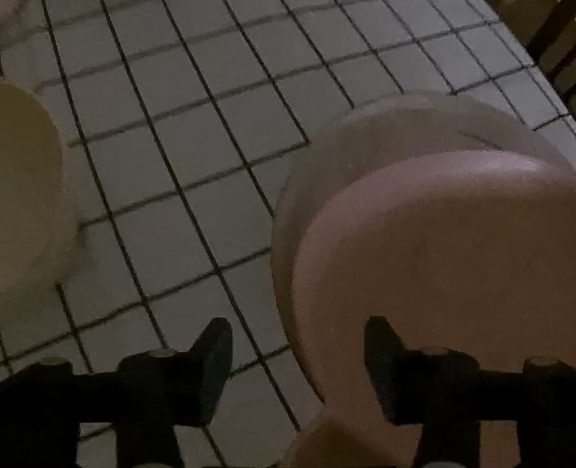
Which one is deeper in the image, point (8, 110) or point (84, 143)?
Point (84, 143).
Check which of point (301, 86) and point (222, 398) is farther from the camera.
Point (301, 86).
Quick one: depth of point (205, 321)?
9.0 in.
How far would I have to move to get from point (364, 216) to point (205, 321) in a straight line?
3.4 in.
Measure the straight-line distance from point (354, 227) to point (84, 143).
5.9 in.
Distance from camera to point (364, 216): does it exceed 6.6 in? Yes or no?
Yes.
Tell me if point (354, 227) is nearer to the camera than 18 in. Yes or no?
Yes.
